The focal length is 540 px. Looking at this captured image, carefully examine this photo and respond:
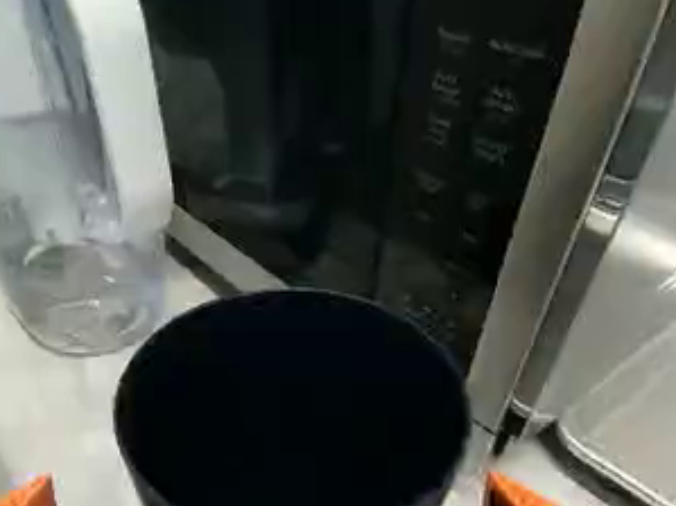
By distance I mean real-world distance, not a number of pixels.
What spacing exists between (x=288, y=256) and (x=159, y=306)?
0.128 m

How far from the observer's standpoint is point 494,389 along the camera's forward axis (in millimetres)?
244

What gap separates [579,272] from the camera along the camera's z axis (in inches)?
8.62

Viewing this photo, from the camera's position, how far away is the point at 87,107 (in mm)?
251

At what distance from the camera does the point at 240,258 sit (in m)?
0.387

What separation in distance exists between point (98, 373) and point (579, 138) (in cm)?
32.4

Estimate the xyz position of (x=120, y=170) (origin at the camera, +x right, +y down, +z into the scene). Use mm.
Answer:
(-100, -37, 251)

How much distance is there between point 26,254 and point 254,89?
175 millimetres

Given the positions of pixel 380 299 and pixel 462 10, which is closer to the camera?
pixel 462 10

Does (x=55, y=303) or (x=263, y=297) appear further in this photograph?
(x=55, y=303)

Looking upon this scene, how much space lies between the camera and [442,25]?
8.42 inches

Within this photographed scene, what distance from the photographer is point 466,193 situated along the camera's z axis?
0.226m

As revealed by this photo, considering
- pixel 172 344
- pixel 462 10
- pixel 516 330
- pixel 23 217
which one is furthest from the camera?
pixel 23 217

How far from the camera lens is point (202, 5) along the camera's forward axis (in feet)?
1.055

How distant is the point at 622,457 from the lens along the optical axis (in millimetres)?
322

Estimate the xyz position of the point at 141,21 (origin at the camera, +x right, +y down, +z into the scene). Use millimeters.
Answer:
(-82, -94, 238)

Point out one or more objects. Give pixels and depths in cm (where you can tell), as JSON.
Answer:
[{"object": "water pitcher", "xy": [23, 98]}, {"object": "microwave", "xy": [292, 55], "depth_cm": 27.8}]

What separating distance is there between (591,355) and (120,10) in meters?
0.267
